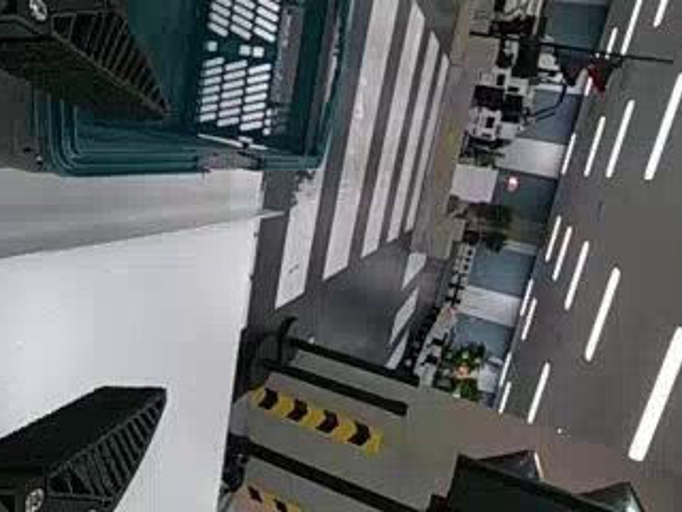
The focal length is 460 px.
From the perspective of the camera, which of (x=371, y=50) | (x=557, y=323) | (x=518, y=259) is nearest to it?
(x=371, y=50)

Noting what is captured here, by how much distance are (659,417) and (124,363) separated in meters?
4.313

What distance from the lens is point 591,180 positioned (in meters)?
9.075

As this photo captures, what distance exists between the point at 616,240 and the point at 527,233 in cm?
854.6

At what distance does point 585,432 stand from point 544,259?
25.938 feet

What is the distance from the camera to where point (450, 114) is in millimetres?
6737

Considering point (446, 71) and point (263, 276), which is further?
point (446, 71)

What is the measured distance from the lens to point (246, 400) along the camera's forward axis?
8.776 ft

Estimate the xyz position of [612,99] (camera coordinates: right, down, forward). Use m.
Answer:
(5.373, -3.105, 9.057)

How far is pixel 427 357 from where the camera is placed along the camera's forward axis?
10084 millimetres

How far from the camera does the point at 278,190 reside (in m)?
2.406

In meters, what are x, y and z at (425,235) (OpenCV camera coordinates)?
(1.221, -0.294, 6.729)

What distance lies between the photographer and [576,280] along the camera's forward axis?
312.63 inches

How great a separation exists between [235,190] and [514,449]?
8.601ft

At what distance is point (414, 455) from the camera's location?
2467mm

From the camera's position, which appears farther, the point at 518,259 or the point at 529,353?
the point at 518,259

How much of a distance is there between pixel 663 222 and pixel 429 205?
2.945m

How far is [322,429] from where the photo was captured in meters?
2.526

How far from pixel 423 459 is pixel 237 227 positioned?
2.192 m

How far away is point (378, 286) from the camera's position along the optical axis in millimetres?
5283

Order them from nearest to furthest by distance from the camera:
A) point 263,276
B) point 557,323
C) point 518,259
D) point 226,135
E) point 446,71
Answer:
point 226,135, point 263,276, point 446,71, point 557,323, point 518,259

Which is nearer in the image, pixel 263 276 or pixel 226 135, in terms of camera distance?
pixel 226 135

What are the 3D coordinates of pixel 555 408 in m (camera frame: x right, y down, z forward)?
(3.270, 2.334, 7.034)
